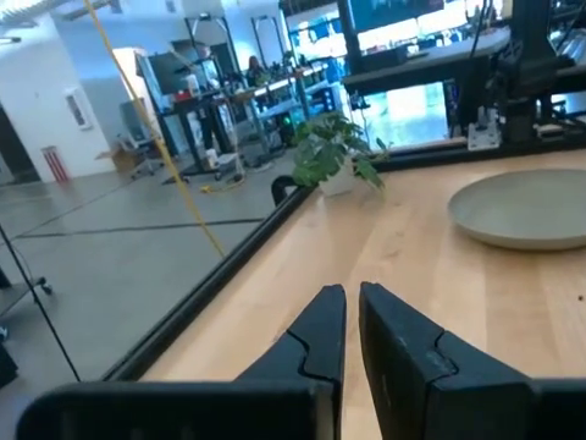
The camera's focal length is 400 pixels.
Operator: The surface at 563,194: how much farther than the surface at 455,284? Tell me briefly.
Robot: In this image, the surface at 563,194 is behind the surface at 455,284 by roughly 9 cm.
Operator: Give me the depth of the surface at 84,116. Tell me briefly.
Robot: The surface at 84,116 sits 532 cm from the camera.
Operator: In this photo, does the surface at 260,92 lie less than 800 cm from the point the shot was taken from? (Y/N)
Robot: Y.
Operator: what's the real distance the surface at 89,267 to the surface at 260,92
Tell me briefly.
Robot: From the surface at 89,267 to the surface at 260,92 it is 237 cm.
